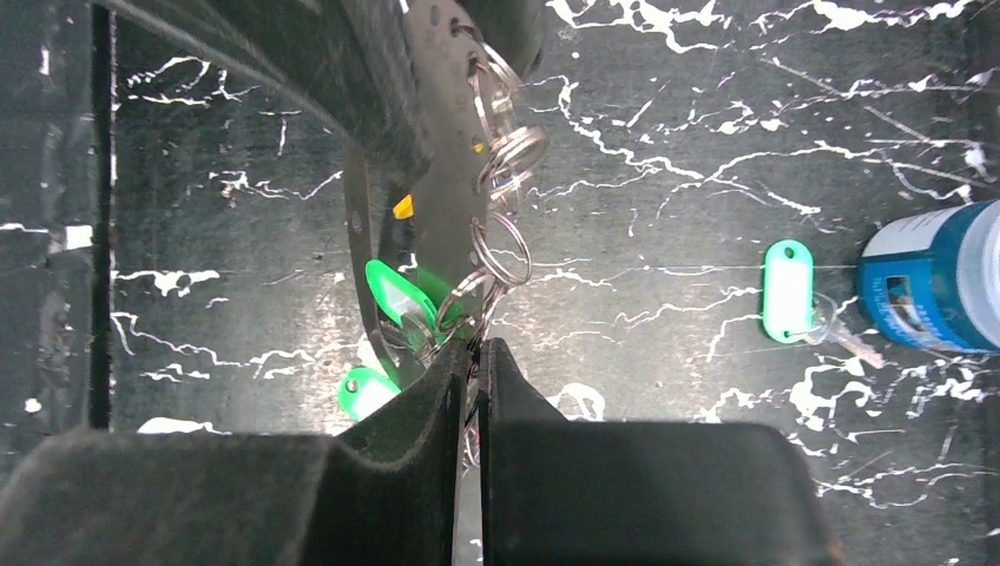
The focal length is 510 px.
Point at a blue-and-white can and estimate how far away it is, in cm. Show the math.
Position in the image: (928, 268)
Endpoints: (928, 214), (928, 348)
Apparent size = 348 - 214 = 134 px
Real size ~ 5.9 cm
Depth = focal length * real size / apparent size = 510 * 5.9 / 134 = 22.5 cm
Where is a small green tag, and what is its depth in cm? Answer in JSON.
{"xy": [401, 297], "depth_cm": 16.3}
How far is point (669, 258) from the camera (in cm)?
24.0
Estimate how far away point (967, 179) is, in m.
0.255
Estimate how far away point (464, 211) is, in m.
0.147
